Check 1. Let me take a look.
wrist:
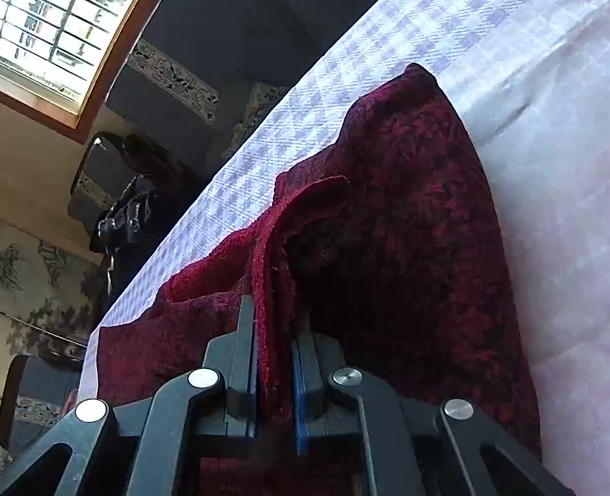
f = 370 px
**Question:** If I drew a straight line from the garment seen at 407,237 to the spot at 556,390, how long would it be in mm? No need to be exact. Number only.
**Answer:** 70

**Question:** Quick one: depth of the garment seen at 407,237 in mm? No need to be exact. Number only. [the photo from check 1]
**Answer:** 116

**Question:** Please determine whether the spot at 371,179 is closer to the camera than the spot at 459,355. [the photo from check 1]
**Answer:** No.

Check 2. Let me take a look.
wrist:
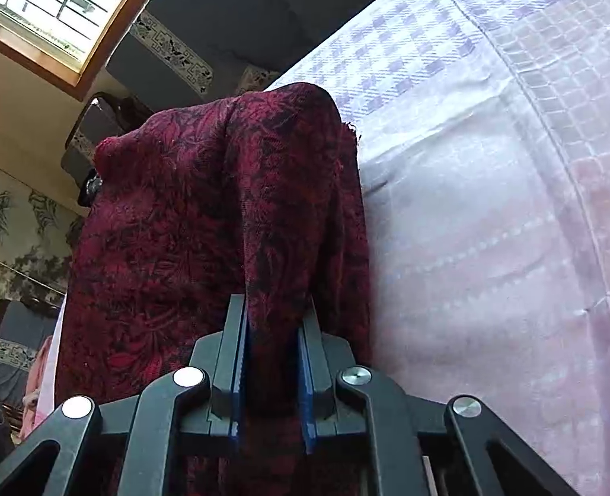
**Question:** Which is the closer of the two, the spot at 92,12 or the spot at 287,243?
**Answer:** spot at 287,243

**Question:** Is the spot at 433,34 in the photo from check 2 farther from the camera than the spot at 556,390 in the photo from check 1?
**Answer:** Yes.

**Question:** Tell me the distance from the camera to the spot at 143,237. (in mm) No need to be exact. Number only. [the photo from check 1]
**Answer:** 890

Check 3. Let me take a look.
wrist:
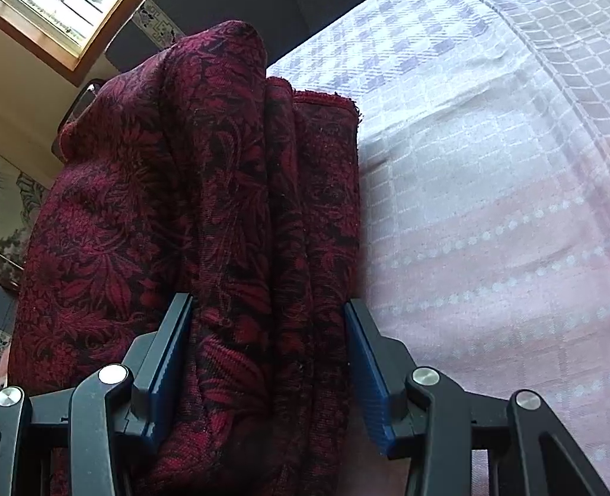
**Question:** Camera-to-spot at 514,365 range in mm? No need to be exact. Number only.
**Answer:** 82

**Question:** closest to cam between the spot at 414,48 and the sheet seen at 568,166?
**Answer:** sheet seen at 568,166

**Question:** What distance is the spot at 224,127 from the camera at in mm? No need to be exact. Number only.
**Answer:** 103

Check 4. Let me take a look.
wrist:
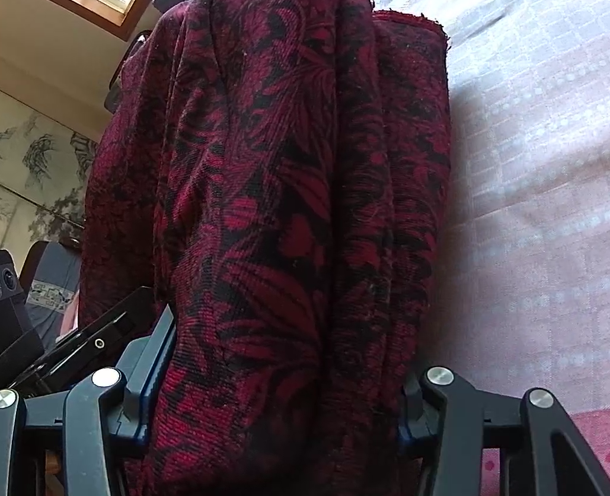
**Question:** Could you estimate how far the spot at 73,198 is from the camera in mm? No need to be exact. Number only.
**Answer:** 1498

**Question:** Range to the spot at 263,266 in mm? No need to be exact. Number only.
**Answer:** 76

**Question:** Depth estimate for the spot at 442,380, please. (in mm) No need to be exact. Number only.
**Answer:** 80

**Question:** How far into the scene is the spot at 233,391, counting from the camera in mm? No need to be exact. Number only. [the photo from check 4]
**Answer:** 72

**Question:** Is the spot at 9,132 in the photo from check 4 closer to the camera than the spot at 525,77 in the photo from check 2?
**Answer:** No.

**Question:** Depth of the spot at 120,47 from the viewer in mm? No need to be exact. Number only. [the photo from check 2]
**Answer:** 934

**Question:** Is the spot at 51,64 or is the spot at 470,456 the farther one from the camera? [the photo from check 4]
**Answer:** spot at 51,64

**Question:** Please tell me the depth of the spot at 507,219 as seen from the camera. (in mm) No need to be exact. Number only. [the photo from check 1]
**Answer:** 119

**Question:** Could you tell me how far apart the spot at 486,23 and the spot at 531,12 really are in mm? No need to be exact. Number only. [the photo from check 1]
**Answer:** 28

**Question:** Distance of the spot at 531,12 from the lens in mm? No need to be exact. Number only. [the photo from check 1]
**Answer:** 125

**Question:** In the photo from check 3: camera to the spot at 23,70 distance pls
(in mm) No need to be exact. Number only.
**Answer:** 1067

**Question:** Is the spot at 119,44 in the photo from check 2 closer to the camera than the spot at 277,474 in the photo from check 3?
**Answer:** No.

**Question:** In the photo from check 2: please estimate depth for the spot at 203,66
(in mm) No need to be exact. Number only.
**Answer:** 968

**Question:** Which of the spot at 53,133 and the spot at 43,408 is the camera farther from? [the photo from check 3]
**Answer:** spot at 53,133

